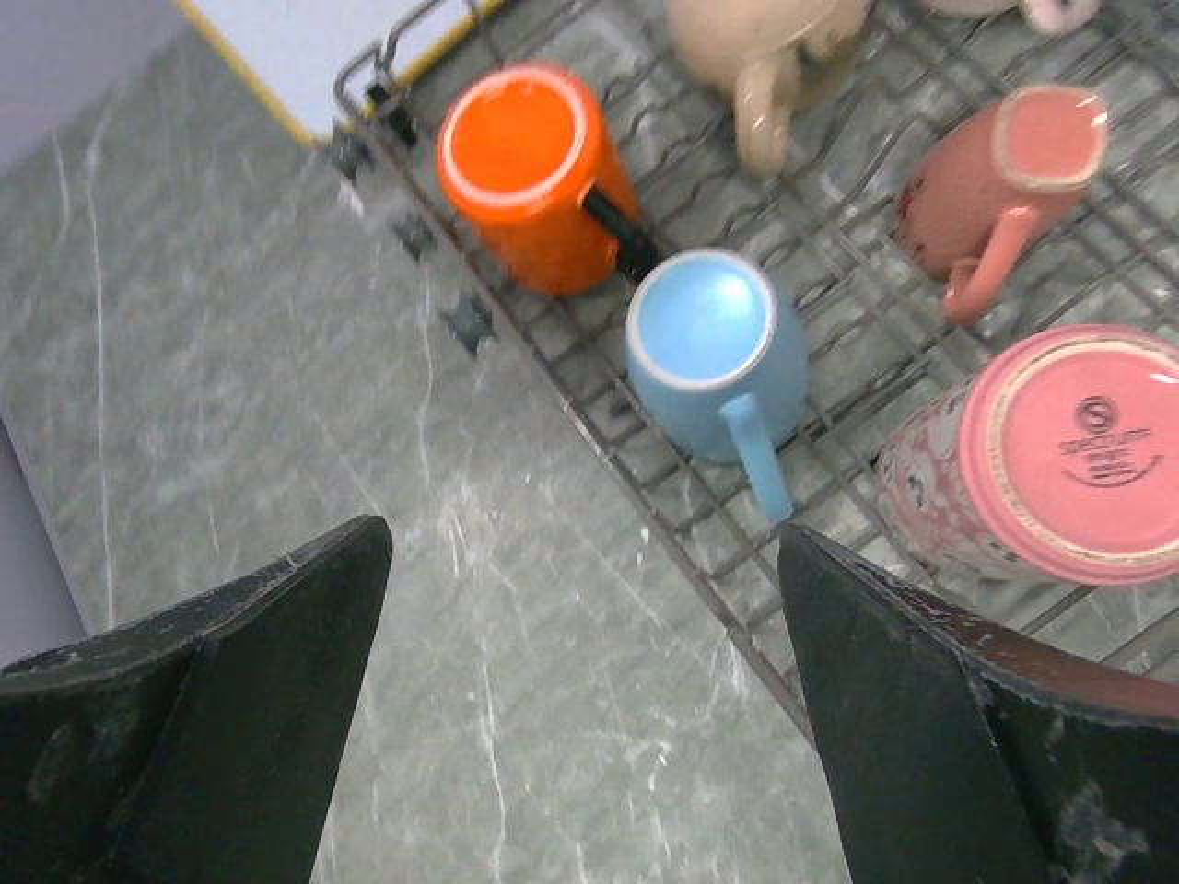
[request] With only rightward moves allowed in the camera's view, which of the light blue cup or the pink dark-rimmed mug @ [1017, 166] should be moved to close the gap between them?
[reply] The light blue cup.
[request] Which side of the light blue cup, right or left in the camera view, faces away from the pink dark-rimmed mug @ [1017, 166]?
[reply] Left.
